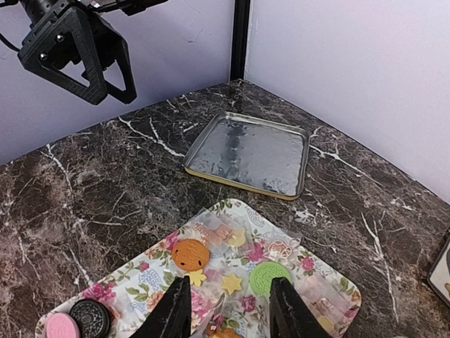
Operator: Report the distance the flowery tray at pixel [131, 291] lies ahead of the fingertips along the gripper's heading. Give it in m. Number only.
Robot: 0.087
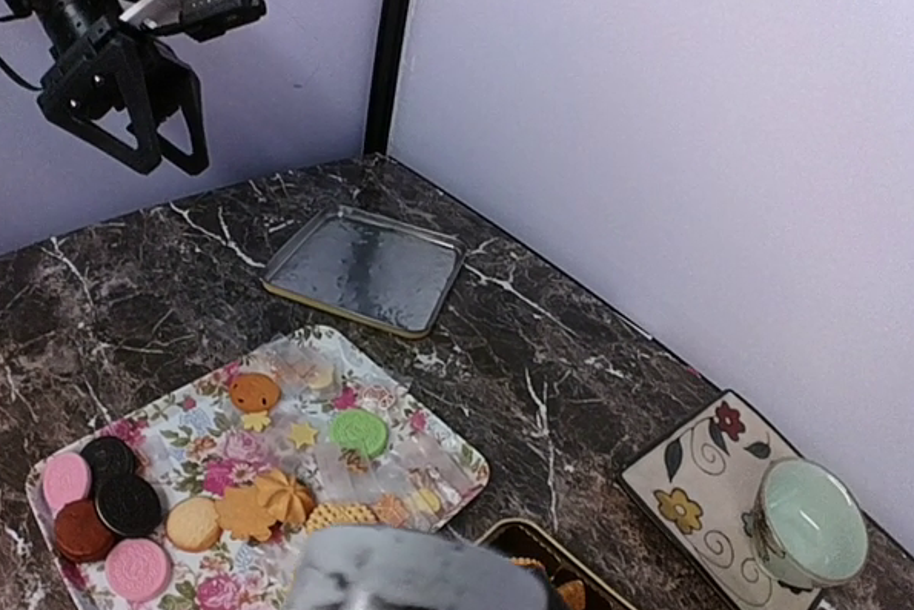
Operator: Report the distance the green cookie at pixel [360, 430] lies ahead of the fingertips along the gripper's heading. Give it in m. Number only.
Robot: 0.256
